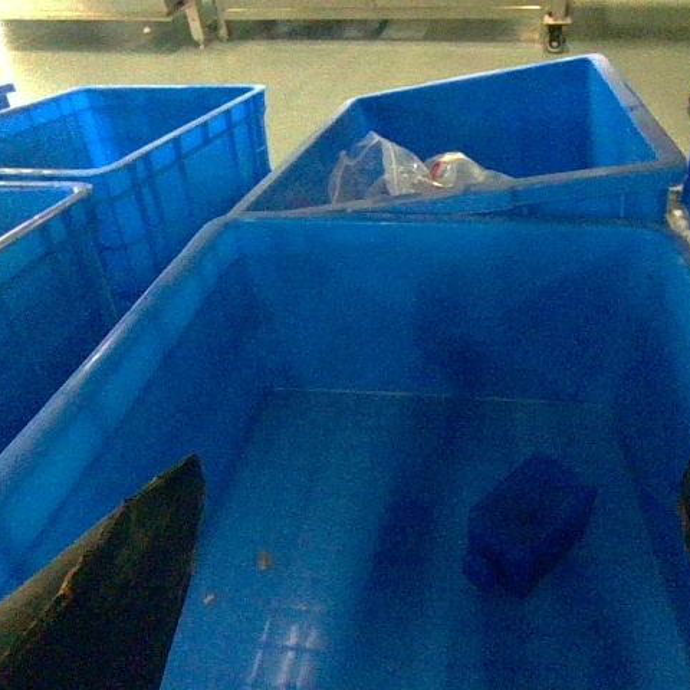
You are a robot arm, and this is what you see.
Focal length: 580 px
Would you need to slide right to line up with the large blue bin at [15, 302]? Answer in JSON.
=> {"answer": false}
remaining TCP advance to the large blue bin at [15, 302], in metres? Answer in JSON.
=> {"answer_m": 0.314}
